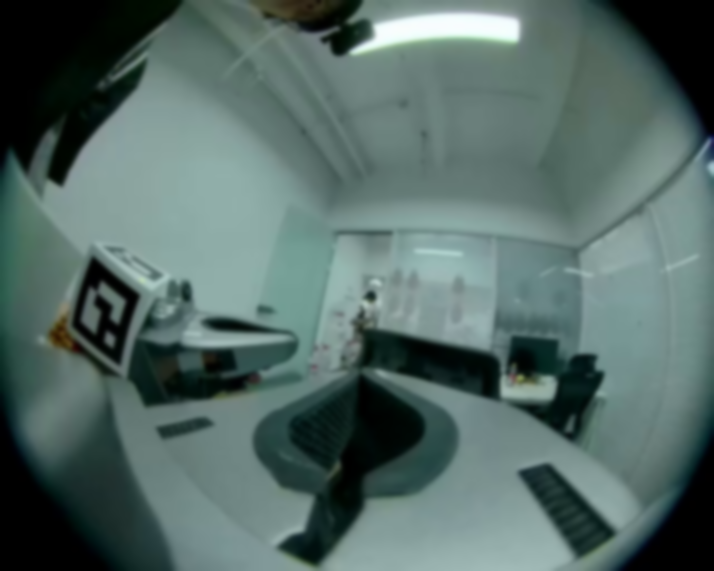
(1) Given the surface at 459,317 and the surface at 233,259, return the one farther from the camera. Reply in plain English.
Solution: The surface at 459,317 is further away.
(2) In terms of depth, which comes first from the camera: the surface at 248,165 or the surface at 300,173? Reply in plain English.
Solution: The closer one is the surface at 248,165.
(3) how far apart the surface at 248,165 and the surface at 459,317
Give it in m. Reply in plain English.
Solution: Roughly 2.9 m.
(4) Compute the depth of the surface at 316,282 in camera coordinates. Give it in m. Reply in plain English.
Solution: Close to 2.3 m.
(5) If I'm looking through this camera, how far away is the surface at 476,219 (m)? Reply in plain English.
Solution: Estimated at 1.8 m.
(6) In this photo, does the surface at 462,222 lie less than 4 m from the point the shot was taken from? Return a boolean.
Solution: true
